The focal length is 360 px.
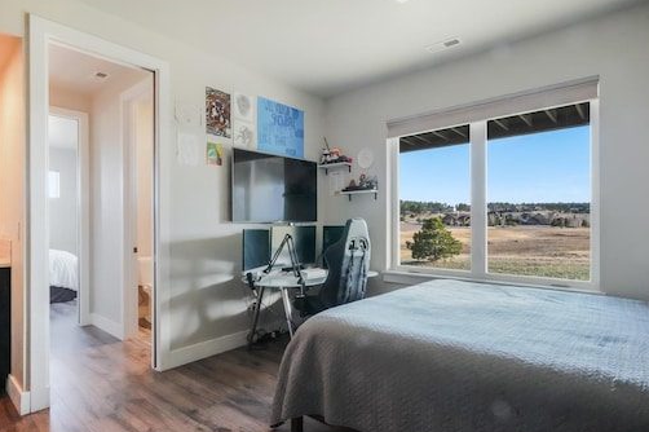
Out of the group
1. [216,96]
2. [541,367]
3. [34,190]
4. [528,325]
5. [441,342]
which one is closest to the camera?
[541,367]

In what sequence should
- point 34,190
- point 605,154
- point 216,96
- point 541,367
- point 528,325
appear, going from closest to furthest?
point 541,367, point 528,325, point 34,190, point 605,154, point 216,96

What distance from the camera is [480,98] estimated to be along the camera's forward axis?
3.12 meters

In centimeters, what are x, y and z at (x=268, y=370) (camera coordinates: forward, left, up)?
(269, 43, -118)

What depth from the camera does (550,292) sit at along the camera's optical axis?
2.52 m

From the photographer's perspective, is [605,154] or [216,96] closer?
[605,154]

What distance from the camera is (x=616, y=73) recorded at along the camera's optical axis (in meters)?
2.57

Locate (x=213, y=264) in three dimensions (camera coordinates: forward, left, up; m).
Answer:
(3.04, 0.96, -0.42)

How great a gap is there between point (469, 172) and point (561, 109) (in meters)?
0.80

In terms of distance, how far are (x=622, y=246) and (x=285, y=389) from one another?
95.6 inches

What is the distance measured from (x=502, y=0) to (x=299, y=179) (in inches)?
85.7

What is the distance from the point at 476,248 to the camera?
10.6ft

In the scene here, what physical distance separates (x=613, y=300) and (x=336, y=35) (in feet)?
8.53

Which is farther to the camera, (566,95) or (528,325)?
(566,95)

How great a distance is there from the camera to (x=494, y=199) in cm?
319

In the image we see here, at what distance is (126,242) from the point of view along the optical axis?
10.9 feet

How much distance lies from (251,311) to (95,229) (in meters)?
1.95

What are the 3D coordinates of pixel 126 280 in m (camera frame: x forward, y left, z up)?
(3.32, 1.90, -0.61)

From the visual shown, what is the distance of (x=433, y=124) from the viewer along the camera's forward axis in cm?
343

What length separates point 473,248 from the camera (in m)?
3.25

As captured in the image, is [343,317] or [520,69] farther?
[520,69]

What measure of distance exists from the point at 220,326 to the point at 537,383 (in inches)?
99.7

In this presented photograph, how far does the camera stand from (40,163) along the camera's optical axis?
6.74 feet
